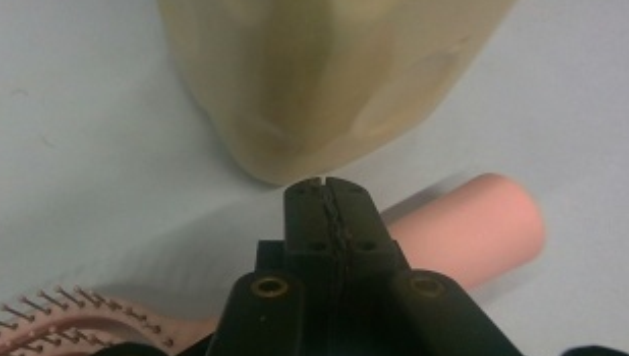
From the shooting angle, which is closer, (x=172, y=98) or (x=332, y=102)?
(x=332, y=102)

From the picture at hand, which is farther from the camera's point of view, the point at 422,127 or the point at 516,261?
the point at 422,127

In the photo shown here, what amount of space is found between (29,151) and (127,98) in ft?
0.122

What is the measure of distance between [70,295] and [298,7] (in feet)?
0.347

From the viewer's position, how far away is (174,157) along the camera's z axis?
0.489 ft

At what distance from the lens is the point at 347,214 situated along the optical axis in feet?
0.301

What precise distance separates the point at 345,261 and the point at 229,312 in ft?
0.079

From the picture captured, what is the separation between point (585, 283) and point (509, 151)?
5.3 cm

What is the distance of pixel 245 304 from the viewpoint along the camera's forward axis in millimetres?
67

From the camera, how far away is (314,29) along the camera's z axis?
0.080 m

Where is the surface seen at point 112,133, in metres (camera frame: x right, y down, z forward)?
(-0.070, -0.016, 0.149)

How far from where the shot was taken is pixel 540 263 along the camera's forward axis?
0.510 ft

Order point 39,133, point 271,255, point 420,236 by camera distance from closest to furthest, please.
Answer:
1. point 271,255
2. point 420,236
3. point 39,133

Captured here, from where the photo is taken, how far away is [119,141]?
0.148m

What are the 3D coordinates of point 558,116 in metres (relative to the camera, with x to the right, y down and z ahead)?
(0.097, -0.024, 0.184)

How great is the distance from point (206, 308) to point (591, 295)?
12.8 centimetres

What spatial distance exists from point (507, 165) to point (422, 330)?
0.406 feet

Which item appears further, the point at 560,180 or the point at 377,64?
the point at 560,180

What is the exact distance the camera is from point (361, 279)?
79mm

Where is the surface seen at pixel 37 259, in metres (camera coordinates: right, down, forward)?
(-0.085, 0.025, 0.127)

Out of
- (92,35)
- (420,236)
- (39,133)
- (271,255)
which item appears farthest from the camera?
(92,35)

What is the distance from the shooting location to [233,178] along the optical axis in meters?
0.150

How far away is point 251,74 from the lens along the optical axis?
0.326 ft
